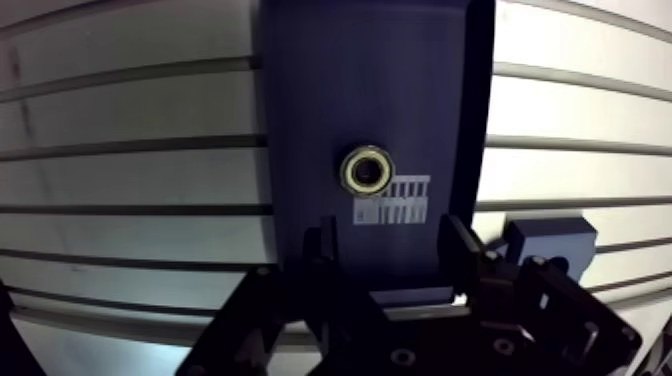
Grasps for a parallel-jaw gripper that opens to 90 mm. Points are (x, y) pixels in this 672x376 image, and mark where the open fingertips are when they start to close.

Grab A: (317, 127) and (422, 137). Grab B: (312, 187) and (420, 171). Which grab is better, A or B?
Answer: B

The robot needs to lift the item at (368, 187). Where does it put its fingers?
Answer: [[324, 184], [407, 157]]

